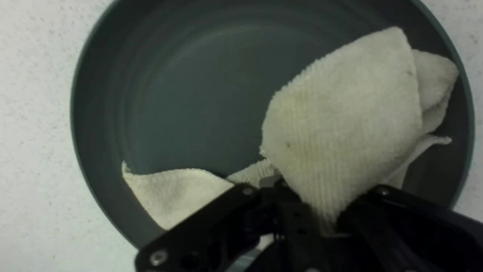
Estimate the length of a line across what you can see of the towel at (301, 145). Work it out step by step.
Actual span: about 6.3 cm
Endpoints: (274, 94), (338, 214)
Apparent span = sqrt((338 - 274)^2 + (214 - 94)^2) = 136 px
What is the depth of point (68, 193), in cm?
26.7
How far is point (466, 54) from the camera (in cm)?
16.5
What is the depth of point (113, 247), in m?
0.286
